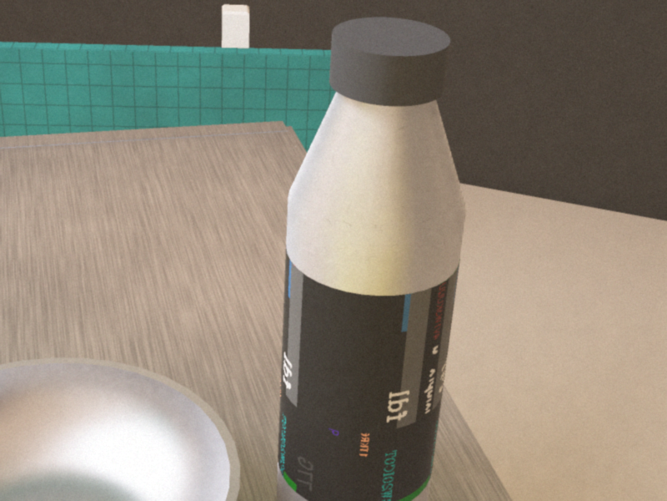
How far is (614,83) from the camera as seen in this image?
10.915ft

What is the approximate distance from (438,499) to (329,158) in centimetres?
13.2

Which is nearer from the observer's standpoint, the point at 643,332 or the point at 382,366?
the point at 382,366

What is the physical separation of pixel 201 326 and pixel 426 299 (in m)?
0.16

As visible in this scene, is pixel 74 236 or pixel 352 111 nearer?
pixel 352 111

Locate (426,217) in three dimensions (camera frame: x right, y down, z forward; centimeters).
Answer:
(2.4, -0.8, 27.5)

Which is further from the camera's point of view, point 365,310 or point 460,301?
point 460,301

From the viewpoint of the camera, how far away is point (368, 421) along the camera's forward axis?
301mm

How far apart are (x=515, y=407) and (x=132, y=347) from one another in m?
2.26

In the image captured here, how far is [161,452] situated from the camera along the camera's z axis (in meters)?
0.34

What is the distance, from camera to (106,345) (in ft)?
1.35

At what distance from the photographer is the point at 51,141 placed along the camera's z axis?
56.8 centimetres

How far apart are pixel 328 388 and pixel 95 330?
0.500ft

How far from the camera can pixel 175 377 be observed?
0.40 metres

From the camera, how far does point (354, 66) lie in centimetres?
26.2

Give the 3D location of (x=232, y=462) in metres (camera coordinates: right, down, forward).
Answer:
(-0.030, 0.062, 0.312)

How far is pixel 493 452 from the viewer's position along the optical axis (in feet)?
8.00
